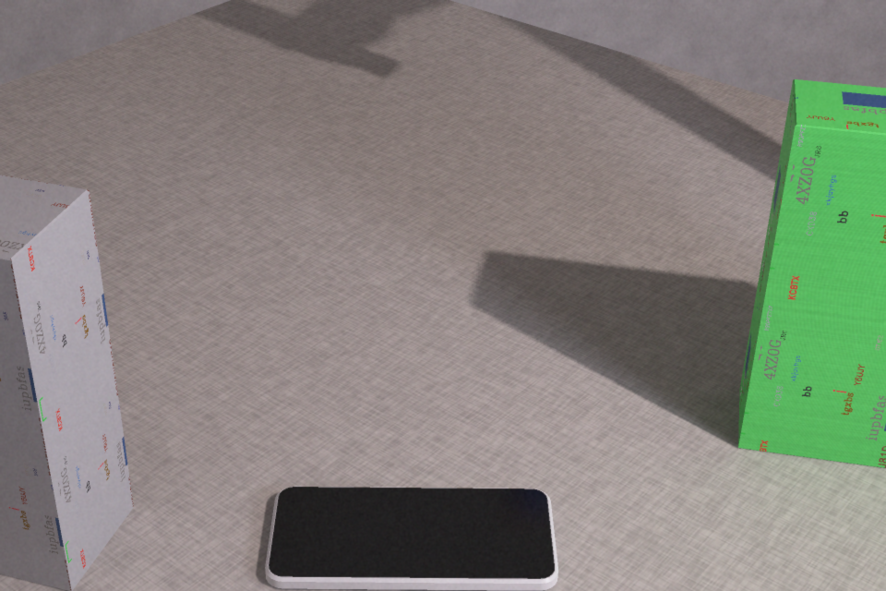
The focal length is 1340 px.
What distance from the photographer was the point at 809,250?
723 mm

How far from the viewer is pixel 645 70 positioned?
1.276m

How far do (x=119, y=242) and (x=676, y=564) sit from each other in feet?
1.605

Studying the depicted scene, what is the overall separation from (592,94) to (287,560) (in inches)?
25.64

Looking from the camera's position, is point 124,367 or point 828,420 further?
point 124,367

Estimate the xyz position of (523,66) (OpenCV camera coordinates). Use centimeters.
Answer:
(7.7, -21.8, 128.0)

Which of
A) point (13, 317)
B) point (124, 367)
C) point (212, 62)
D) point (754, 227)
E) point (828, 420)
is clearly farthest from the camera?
point (212, 62)

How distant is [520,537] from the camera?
722 mm

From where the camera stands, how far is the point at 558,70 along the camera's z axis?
127.2 centimetres

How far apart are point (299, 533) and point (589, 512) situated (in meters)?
0.162

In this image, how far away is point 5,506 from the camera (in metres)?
0.673

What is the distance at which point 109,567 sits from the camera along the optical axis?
2.328ft

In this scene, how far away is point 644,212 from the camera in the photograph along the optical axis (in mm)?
1043

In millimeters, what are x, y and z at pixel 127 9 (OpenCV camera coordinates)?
(-675, -612, 2878)

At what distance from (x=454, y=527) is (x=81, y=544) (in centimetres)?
19.6

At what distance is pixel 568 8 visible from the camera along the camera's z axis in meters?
3.007

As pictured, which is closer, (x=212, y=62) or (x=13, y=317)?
(x=13, y=317)

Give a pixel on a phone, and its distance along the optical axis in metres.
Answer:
(412, 538), 0.720 metres
